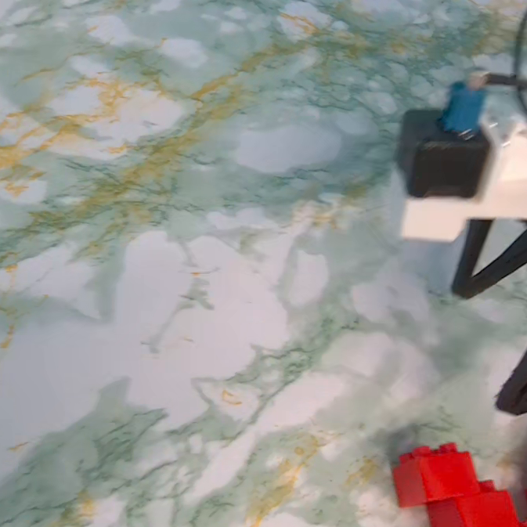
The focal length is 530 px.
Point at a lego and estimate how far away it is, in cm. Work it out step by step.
Position in the image: (436, 475)
Opposite edges: (394, 482), (473, 465)
Apparent span = √((473 − 394)² + (482 − 465)²) = 81 px
Actual span ≈ 4.1 cm
Distance from the camera = focal length × actual span ÷ apparent span = 530 × 4.1 ÷ 81 = 26.8 cm
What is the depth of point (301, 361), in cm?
30.8
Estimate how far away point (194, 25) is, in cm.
41.4
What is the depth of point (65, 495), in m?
0.25
